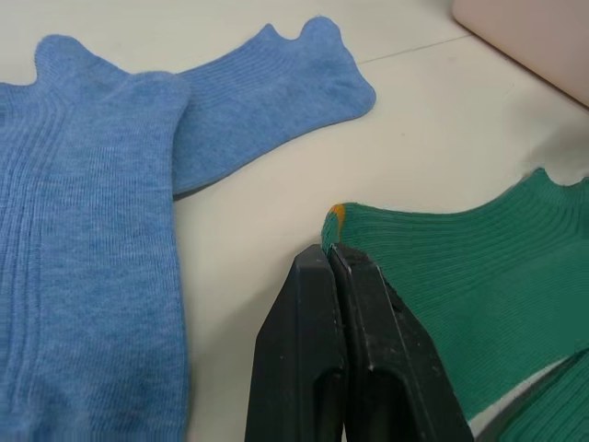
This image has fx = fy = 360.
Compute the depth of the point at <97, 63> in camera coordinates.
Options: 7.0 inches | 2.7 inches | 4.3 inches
7.0 inches
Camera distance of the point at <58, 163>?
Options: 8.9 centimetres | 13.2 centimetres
13.2 centimetres
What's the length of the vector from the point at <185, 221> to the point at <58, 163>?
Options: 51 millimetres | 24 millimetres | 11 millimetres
51 millimetres
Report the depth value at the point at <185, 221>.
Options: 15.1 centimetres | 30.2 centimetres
15.1 centimetres
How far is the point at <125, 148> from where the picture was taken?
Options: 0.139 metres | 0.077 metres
0.139 metres
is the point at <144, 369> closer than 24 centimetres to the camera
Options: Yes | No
Yes
